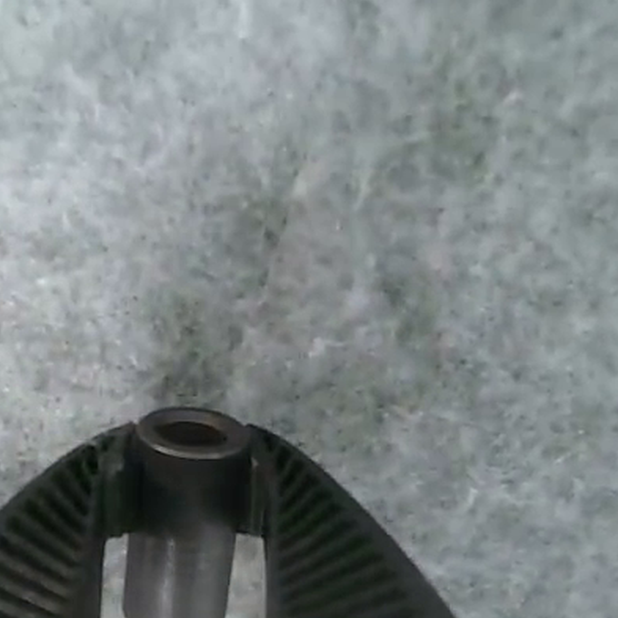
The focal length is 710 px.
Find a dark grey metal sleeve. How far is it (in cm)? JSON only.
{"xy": [189, 452], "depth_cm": 11.0}
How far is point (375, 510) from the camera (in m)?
0.140
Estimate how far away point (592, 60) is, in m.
0.122
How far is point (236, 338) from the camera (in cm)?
13.3
